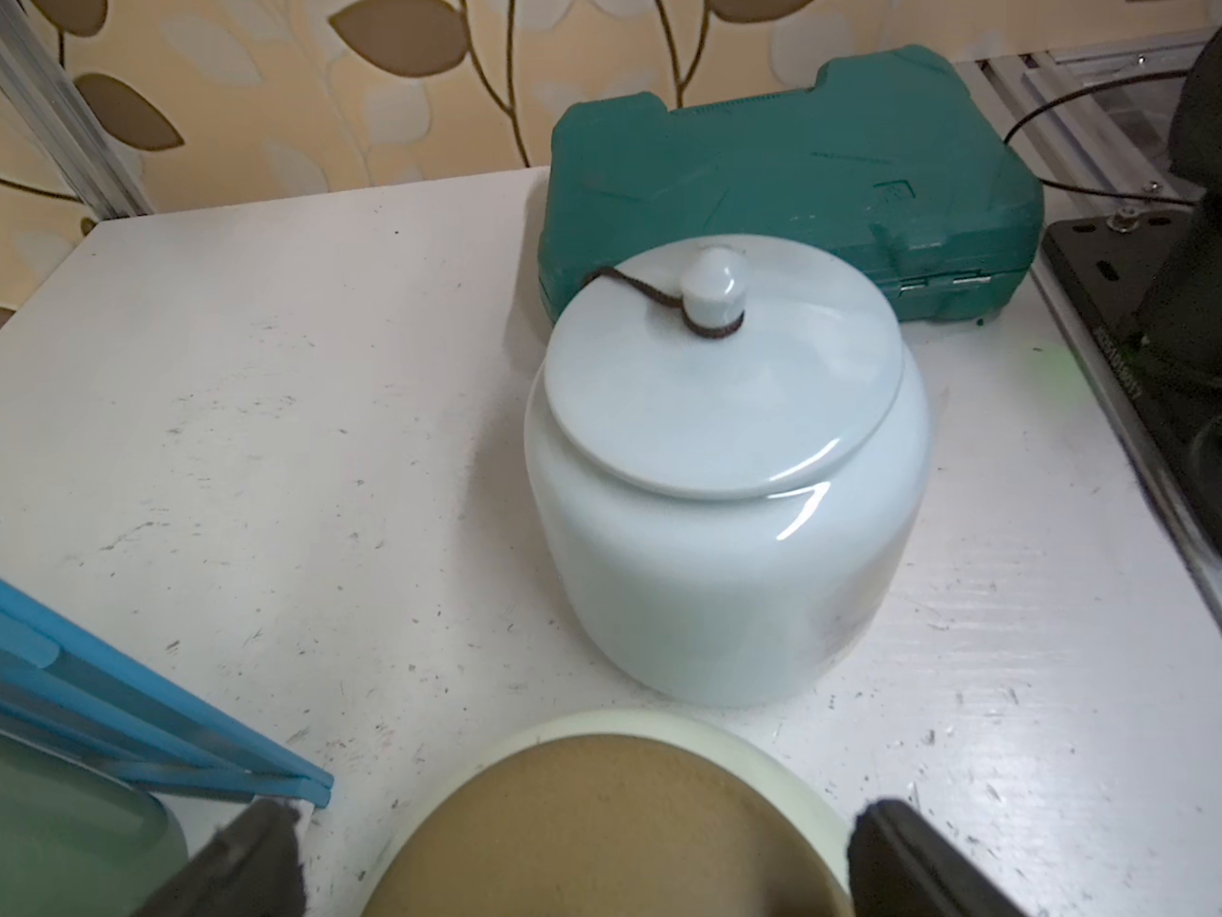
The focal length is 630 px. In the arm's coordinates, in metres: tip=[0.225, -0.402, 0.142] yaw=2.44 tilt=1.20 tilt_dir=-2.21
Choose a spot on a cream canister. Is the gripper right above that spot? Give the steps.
Cream canister: pixel (588, 901)
Spot straight below the gripper: (601, 861)
Offset right in the image ≈ -0.002 m
Offset up in the image ≈ -0.006 m
Image right, in the arm's axes = (cos(yaw), sin(yaw)) = (cos(2.44), sin(2.44)) = (-0.764, 0.645)
Image up, in the arm's axes = (-sin(yaw), cos(yaw)) = (-0.645, -0.764)
Move = offset right × image right + offset up × image up = -0.002 × (-0.764, 0.645) + (-0.006) × (-0.645, -0.764) = (0.005, 0.003) m
Target = tip + move = (0.225, -0.402) + (0.005, 0.003) = (0.230, -0.399) m
Length of the move = √(0.005² + 0.003²) = 0.006 m
Lined up (within 0.02 m)? 0.006 < 0.02, so yes
